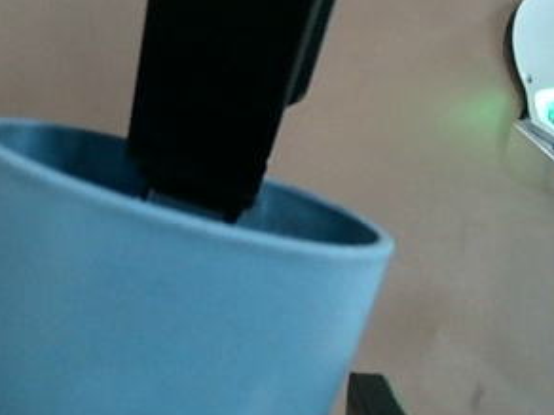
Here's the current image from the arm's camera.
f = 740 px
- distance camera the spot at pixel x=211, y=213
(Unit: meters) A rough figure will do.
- About 0.19 meters.
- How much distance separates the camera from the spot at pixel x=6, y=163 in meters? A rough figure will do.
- About 0.12 meters.
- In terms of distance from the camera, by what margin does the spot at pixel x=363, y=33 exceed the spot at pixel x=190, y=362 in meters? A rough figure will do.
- About 0.56 meters.
